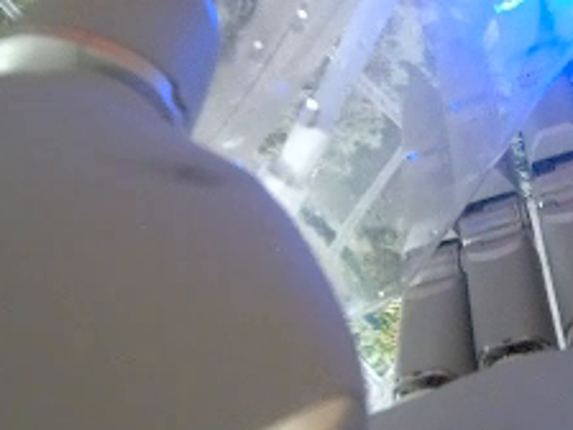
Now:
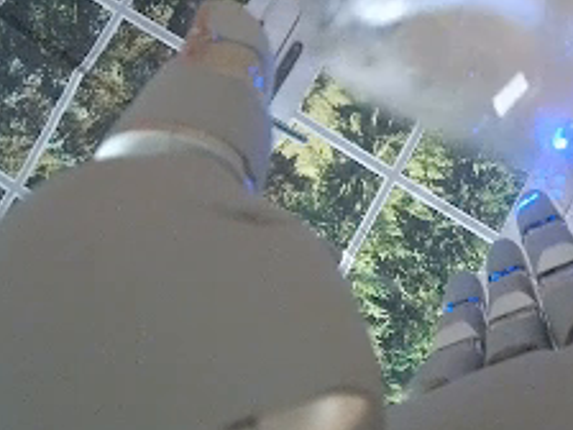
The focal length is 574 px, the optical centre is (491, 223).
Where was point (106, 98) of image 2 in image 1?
out of view
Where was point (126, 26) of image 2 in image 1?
out of view
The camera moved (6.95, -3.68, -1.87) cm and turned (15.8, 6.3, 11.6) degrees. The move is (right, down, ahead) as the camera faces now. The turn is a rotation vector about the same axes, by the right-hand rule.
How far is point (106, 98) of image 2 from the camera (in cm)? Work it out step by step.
Match in image 1: out of view, so can't triangulate
Depth by eye ~ 58.2 cm
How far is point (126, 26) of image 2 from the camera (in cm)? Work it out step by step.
Match in image 1: out of view, so can't triangulate
Depth by eye ~ 58.9 cm
